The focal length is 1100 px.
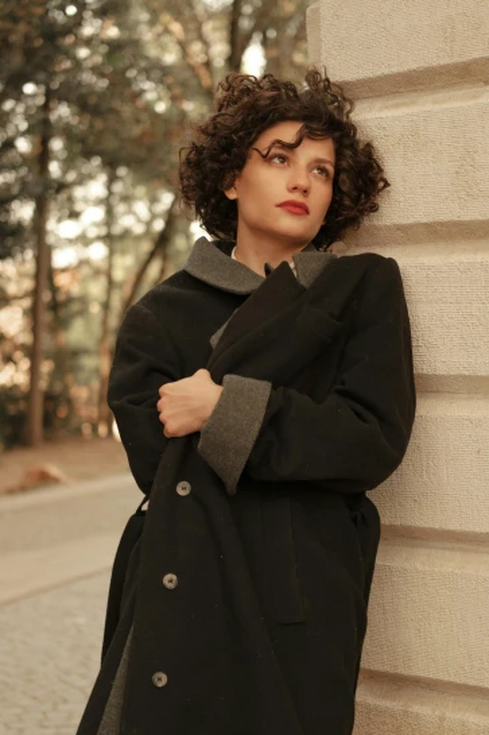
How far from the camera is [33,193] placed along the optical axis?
1631cm

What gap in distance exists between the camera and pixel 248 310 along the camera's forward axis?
8.00 ft

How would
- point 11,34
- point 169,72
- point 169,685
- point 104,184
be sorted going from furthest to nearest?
1. point 104,184
2. point 169,72
3. point 11,34
4. point 169,685

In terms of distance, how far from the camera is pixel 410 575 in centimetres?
272

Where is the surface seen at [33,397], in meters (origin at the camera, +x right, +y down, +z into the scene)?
(-3.84, 0.54, 19.93)

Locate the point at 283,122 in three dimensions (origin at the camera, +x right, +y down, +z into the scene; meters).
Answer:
(0.09, -0.59, 2.64)

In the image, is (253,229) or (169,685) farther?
(253,229)

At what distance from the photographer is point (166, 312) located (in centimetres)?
258

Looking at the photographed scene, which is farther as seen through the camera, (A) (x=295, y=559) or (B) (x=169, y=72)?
(B) (x=169, y=72)

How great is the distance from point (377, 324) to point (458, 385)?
320mm

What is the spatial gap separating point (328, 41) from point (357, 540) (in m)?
1.27

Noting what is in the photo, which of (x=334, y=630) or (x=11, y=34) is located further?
(x=11, y=34)

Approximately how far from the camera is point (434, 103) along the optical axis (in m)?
2.69

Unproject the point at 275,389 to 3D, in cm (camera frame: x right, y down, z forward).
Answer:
(7, 5, 234)

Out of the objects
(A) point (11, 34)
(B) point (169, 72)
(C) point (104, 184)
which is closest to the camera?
(A) point (11, 34)

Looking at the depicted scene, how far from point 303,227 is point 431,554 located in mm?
868

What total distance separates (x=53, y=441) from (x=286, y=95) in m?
19.3

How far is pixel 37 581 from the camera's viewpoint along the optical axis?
819cm

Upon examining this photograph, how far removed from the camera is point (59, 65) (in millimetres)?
17053

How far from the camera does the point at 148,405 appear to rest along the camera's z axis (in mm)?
2451

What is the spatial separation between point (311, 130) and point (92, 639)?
4573 millimetres

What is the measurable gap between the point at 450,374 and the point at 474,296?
0.20m

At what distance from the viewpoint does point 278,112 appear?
2629 mm
